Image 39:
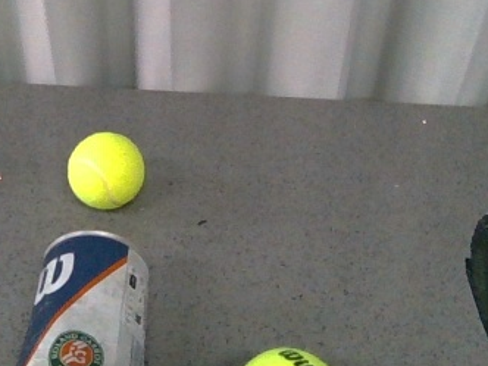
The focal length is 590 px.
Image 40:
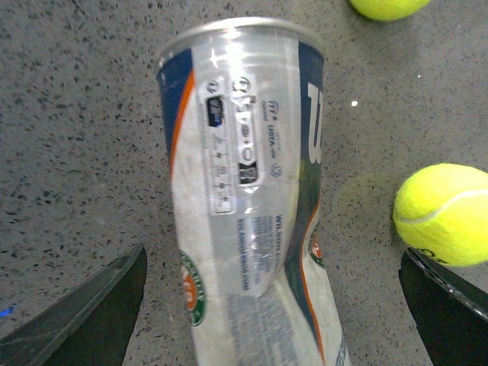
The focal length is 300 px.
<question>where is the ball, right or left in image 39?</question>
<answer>Left.</answer>
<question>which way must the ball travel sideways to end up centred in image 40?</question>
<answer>Left.</answer>
